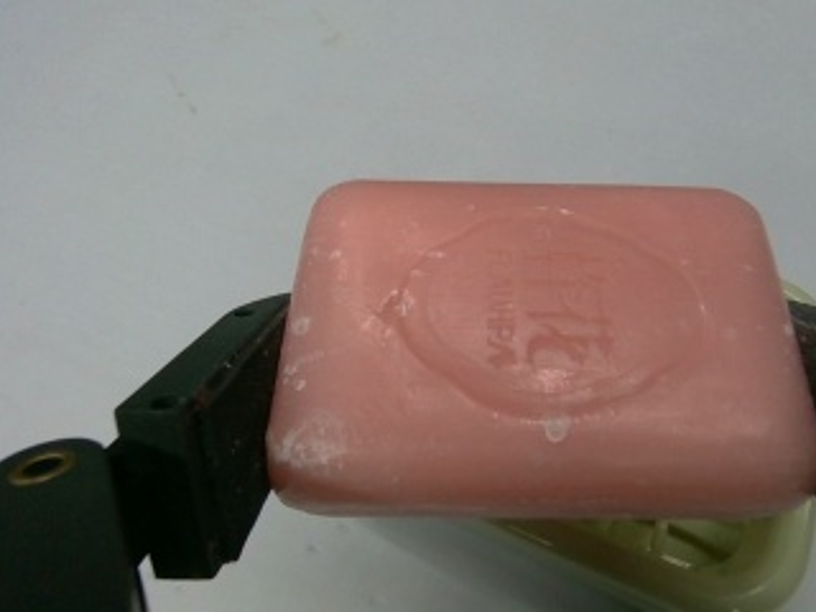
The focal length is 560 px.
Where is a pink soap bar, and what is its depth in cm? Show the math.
Pixel: (539, 363)
Endpoints: (285, 346), (798, 354)
Span in the image = √((798 − 285)² + (354 − 346)²) = 513 px
Real span ≈ 7.1 cm
Distance = focal length × real span ÷ span in the image = 560 × 7.1 ÷ 513 = 7.8 cm
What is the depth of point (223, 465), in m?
0.07
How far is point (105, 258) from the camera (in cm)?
21.0
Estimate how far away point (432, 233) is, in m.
0.08
